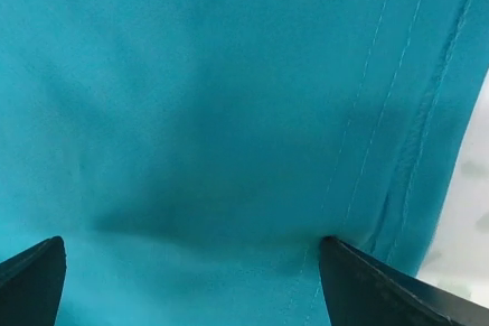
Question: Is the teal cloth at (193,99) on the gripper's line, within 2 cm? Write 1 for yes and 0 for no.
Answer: 0

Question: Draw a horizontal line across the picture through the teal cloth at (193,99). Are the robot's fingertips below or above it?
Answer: below

